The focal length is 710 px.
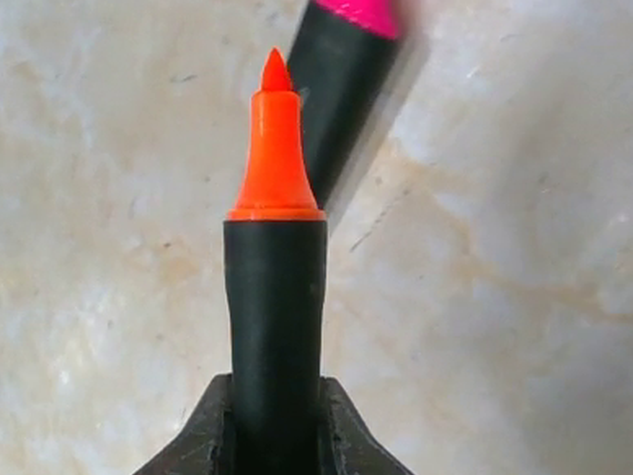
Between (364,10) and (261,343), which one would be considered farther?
(364,10)

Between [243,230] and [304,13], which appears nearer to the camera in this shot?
[243,230]

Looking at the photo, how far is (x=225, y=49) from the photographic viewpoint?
22.5 cm

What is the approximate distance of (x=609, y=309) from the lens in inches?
6.16

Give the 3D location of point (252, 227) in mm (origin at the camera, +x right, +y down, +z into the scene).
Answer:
(-10, -1, 106)

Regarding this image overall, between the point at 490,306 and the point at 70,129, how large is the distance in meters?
0.183

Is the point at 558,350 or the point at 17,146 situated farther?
the point at 17,146

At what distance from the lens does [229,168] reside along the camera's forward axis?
22.6 centimetres

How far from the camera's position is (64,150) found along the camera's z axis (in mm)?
281

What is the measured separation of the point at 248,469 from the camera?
0.298ft

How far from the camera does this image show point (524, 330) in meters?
0.168

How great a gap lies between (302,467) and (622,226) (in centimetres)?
9.1

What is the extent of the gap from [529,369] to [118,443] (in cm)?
17.1

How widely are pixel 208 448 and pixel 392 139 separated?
113mm

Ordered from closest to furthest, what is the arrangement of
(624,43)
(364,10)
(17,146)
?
(624,43), (364,10), (17,146)

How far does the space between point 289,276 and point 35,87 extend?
22.6 cm

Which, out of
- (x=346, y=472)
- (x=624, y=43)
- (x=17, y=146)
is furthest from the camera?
(x=17, y=146)

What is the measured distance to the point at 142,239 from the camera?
0.254 meters

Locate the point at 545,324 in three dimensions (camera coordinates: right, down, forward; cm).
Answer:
(5.4, 2.0, 16.5)

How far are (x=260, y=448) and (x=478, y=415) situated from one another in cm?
8.6

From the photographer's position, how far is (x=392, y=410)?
0.192m

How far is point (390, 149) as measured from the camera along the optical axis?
0.190 meters

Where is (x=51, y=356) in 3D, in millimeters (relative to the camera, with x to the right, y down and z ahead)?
(-113, 51, 295)
